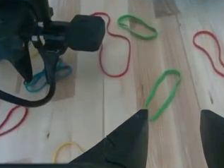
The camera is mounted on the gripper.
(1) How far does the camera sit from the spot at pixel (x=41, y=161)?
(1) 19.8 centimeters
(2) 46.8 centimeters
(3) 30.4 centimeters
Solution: (3) 30.4 centimeters
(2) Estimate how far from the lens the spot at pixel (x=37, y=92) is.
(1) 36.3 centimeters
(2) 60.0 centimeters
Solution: (1) 36.3 centimeters
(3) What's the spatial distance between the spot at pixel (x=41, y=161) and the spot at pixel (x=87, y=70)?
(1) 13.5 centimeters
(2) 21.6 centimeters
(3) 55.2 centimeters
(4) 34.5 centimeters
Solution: (1) 13.5 centimeters
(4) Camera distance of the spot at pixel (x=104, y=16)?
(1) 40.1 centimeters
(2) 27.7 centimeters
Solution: (1) 40.1 centimeters
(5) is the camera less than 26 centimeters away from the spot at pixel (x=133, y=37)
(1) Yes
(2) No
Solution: (2) No
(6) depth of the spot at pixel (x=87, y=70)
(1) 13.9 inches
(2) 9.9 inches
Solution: (1) 13.9 inches
